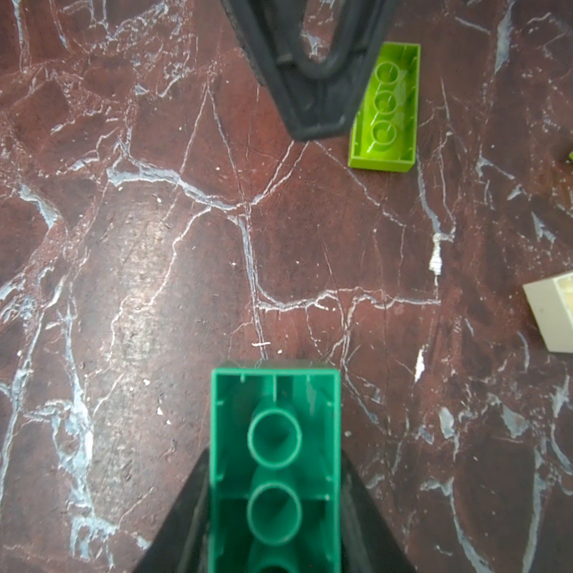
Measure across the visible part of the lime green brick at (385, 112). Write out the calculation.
Actual span: about 6.7 cm
Opposite edges: (381, 170), (390, 42)
Span in the image = sqrt((390 - 381)^2 + (170 - 42)^2) = 128 px
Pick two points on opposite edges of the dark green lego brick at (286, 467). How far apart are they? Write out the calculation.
Actual span: about 3.1 cm
Opposite edges: (210, 467), (339, 467)
Span in the image = 339 - 210 = 129 px
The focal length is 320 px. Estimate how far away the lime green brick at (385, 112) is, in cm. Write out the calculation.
Distance = focal length * actual span / span in the image = 320 * 6.7 / 128 = 16.8 cm
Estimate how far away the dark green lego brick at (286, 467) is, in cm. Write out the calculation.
Distance = focal length * actual span / span in the image = 320 * 3.1 / 129 = 7.7 cm
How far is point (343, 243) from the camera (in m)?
0.17
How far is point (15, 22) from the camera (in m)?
0.20
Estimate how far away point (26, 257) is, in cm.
17.6
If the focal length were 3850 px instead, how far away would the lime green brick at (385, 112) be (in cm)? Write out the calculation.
Distance = focal length * actual span / span in the image = 3850 * 6.7 / 128 = 201.5 cm
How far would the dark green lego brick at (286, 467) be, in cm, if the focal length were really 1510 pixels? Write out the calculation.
Distance = focal length * actual span / span in the image = 1510 * 3.1 / 129 = 36.3 cm
